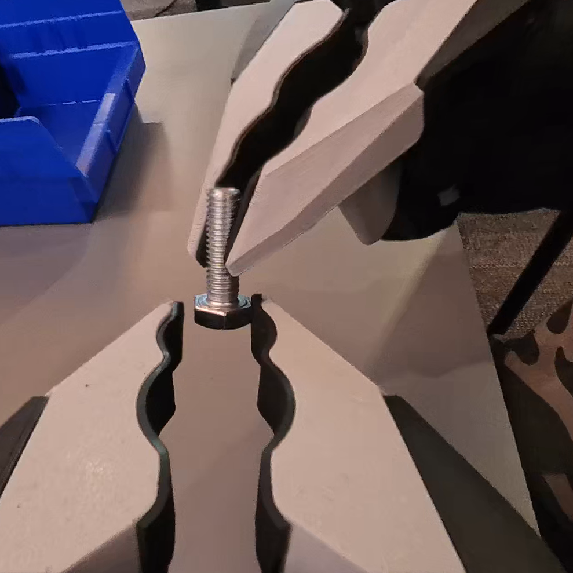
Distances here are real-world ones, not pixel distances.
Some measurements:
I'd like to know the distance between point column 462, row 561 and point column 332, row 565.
1.8 cm
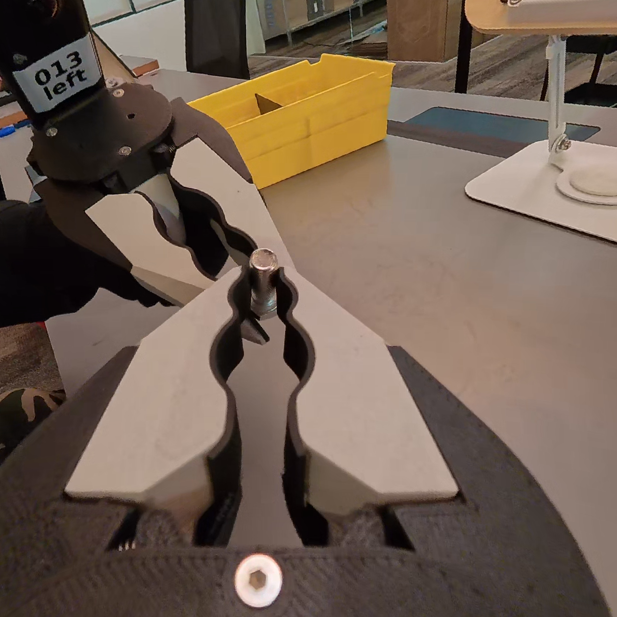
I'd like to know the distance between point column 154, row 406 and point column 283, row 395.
24.3 cm
